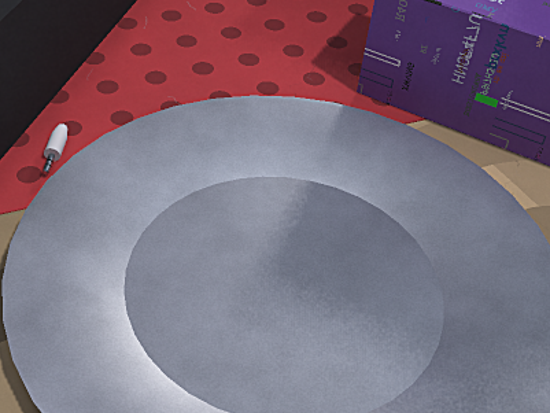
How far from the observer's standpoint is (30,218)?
0.413 meters

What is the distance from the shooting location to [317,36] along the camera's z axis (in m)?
0.562

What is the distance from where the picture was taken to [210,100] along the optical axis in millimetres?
486

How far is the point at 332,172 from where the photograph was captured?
466 mm

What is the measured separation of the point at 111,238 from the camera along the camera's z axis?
0.419 meters

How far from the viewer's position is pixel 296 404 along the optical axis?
0.369 m

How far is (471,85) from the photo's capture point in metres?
0.486
